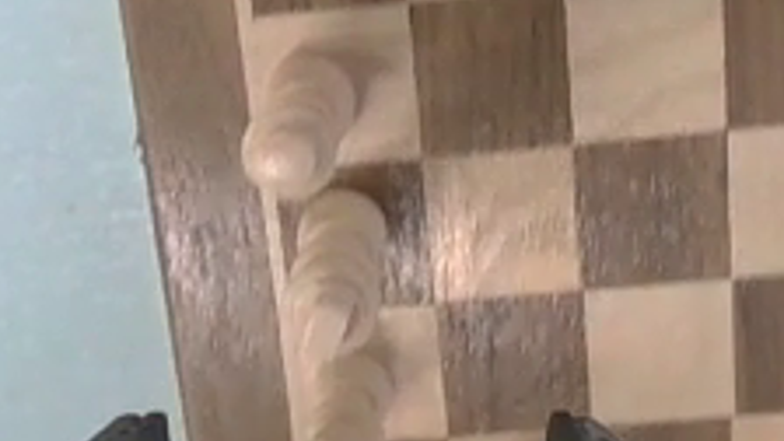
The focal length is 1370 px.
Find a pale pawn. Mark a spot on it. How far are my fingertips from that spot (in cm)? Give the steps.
Where the fingertips would meet: pixel (354, 439), depth ≈ 14.9 cm
Pale pawn: pixel (299, 138), depth ≈ 22.4 cm
Forward = object depth - fingertip depth = 22.4 - 14.9 = 7.5 cm
Right of the fingertips ≈ -1.0 cm
Down from the fingertips ≈ -4.1 cm
Distance = √(forward² + right² + down²) = √(7.5² + (-1.0)² + (-4.1)²) = 8.6 cm
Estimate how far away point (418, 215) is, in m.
0.275
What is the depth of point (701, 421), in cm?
28.7
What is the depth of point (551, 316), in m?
0.281
